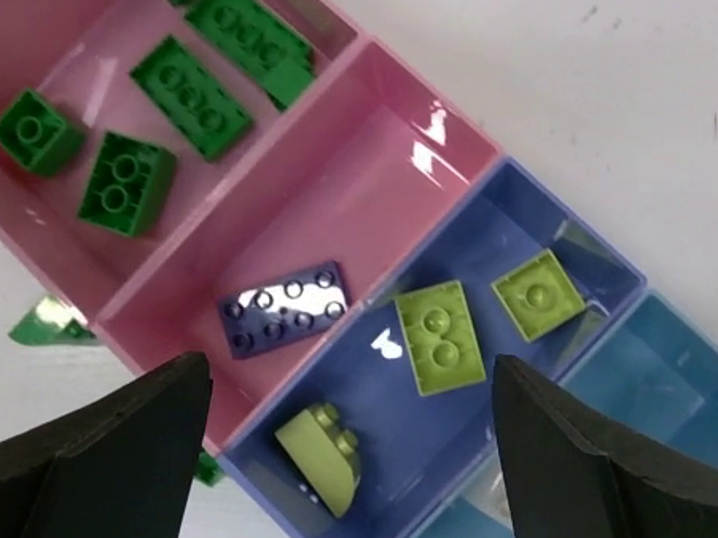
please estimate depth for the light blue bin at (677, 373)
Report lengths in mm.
Around 290 millimeters.
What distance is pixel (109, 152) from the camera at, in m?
Around 0.315 meters.
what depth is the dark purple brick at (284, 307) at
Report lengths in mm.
Around 305 millimeters.
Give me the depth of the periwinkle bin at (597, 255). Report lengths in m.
Around 0.249 meters.
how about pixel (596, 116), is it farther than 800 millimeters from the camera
No.
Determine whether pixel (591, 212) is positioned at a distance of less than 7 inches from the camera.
No.
